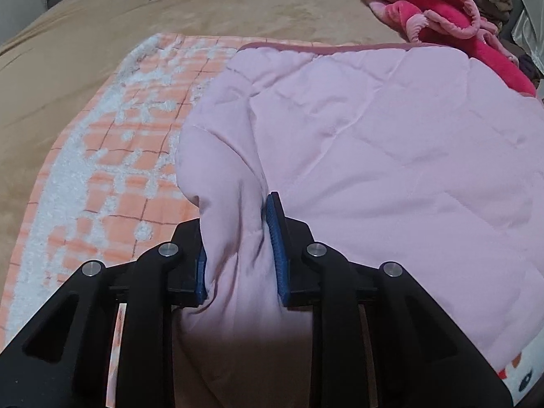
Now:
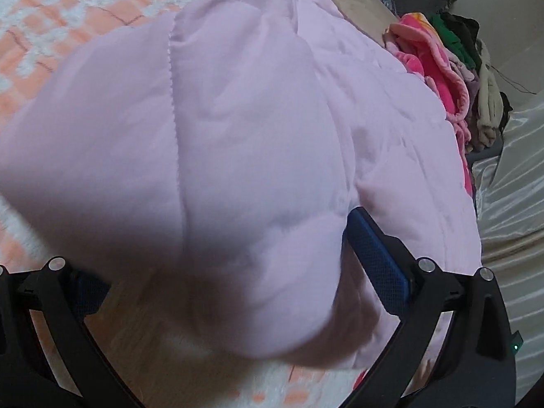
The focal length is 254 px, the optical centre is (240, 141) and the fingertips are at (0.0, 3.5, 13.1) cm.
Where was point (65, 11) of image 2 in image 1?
[88, 237]
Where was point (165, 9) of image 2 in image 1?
[161, 177]
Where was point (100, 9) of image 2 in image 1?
[112, 217]
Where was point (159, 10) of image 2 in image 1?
[158, 182]
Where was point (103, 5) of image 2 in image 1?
[112, 212]
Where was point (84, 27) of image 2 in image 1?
[111, 245]
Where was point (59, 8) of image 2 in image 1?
[81, 237]
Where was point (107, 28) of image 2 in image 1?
[129, 234]
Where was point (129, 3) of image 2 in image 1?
[130, 195]
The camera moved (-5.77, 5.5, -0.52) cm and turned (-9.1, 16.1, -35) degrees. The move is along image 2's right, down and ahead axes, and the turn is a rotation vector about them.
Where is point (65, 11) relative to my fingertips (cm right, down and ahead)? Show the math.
Same point in image 1: (88, 237)
Lens distortion: noticeable, but triangulation still works here
Without the rotation = (88, 237) rotated by (9.1, -16.1, 35) degrees = (-50, 61)
Shift in x = -50 − 65 = -115 px
Pixels from centre = -50 − 240 = -290 px
Depth = (focal length × move right − pixels from centre × move ahead) / shift = (254 × (-5.77) − (-290) × (-0.52)) / (-115) = (-1465.58 − 150.8) / (-115) = -1616.38 / (-115) = 14.1 cm
Right of the camera ≈ -13.4 cm
Down from the camera ≈ -9.9 cm
Offset = (right, down, depth) − fingertips = (-13.4, -9.9, 14.1) − (0.0, 3.5, 13.1) = (-13.4, -13.4, 1.0) cm
Between the fingers? no
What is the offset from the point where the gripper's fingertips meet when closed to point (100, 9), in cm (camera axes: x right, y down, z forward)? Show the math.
Same point in image 1: (112, 217)
Lens distortion: noticeable, but triangulation still works here
Without the rotation = (112, 217) rotated by (9.1, -16.1, 35) degrees = (-4, 60)
Shift in x = -4 − 100 = -104 px
Pixels from centre = -4 − 240 = -244 px
Depth = (focal length × move right − pixels from centre × move ahead) / shift = (254 × (-5.77) − (-244) × (-0.52)) / (-104) = (-1465.58 − 126.88) / (-104) = -1592.46 / (-104) = 15.3 cm
Right of the camera ≈ -10.7 cm
Down from the camera ≈ -10.0 cm
Offset = (right, down, depth) − fingertips = (-10.7, -10.0, 15.3) − (0.0, 3.5, 13.1) = (-10.7, -13.5, 2.2) cm
Between the fingers? no
